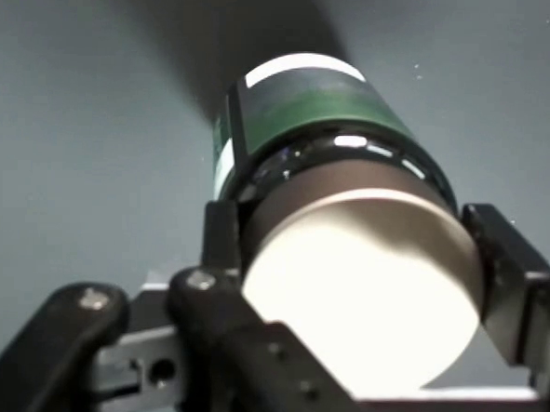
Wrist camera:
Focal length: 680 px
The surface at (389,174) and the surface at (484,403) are 0.063m apart.
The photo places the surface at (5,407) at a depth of 0.089m.
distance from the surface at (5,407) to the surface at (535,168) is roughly 0.271m
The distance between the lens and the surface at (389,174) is 0.151m.
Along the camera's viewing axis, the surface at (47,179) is 0.289m out.
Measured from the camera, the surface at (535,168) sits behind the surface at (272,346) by 0.212m.
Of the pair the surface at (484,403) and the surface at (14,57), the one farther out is the surface at (14,57).
